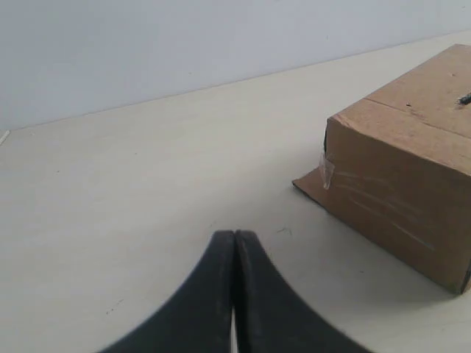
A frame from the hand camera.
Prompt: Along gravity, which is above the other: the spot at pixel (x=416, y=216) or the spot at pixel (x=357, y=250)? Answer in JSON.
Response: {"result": "spot at pixel (x=416, y=216)"}

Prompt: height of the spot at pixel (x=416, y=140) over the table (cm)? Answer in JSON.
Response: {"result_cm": 10.5}

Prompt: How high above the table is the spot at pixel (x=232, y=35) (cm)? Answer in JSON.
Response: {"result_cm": 8.3}

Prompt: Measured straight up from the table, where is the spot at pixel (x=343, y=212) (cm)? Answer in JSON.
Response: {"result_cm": 1.5}

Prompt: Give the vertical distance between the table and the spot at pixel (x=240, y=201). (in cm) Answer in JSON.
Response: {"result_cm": 0.0}

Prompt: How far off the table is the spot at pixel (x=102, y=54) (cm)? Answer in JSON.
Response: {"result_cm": 10.1}

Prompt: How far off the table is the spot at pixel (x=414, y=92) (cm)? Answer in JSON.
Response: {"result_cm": 10.5}

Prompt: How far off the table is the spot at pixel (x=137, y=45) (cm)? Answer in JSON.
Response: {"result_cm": 10.4}

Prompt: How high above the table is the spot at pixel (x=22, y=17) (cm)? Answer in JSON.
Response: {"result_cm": 18.2}

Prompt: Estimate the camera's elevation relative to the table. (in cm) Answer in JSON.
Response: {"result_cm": 26.6}

